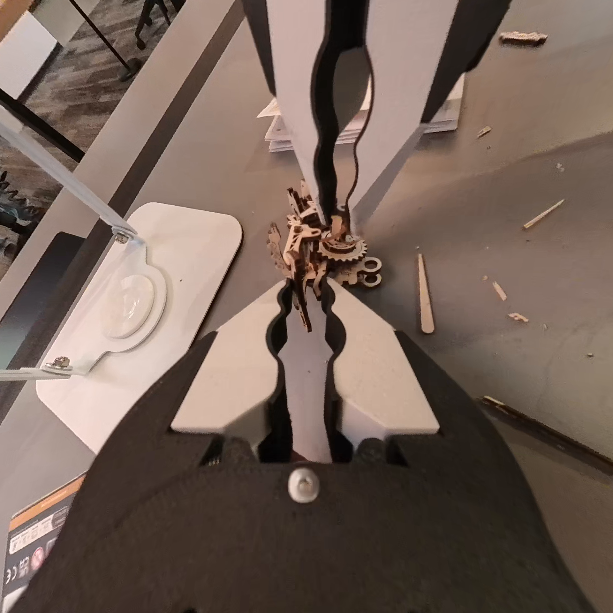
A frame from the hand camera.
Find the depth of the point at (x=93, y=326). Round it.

0.25 m.

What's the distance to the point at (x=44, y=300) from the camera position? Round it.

0.31 m.

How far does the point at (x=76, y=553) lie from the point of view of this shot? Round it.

0.04 m.

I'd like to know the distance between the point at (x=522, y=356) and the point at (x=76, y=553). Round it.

0.18 m.

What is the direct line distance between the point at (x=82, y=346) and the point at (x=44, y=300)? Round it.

0.12 m.

